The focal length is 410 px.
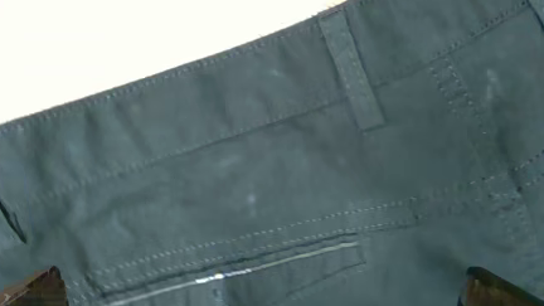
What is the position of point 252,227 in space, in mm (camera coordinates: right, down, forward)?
(-9, 35, 192)

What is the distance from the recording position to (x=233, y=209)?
19.1 cm

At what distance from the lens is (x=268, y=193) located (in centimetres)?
18.9

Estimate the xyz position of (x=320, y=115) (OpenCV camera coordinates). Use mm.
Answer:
(21, -17, 182)

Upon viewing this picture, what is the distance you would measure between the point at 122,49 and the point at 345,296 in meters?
0.154

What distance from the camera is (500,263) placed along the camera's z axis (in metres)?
0.190

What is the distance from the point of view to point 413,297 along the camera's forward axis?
0.638 feet

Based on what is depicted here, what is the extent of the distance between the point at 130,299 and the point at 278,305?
7.3 centimetres

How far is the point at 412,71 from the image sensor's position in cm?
17.7

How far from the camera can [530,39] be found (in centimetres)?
17.3

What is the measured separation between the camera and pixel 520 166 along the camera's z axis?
0.596 feet

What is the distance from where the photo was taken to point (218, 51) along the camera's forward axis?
179mm

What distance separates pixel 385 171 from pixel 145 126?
0.365 ft

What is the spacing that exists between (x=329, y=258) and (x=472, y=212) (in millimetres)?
68

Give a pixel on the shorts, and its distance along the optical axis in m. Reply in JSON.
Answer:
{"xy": [367, 170], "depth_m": 0.185}
